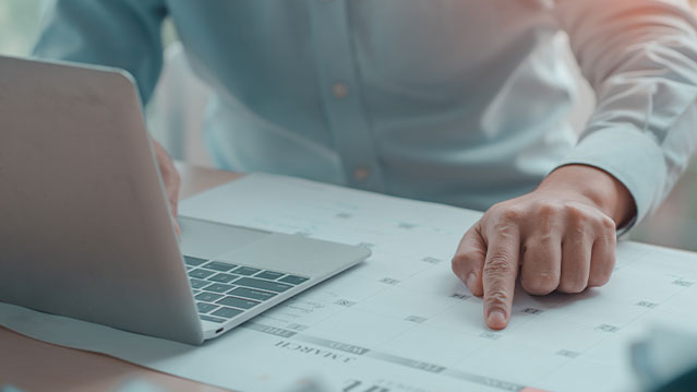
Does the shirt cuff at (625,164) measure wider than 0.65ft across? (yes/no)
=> No
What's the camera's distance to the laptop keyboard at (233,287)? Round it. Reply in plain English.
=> The scene depth at the laptop keyboard at (233,287) is 4ft.
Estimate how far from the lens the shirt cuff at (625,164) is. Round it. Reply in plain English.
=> The range from the camera to the shirt cuff at (625,164) is 5ft.
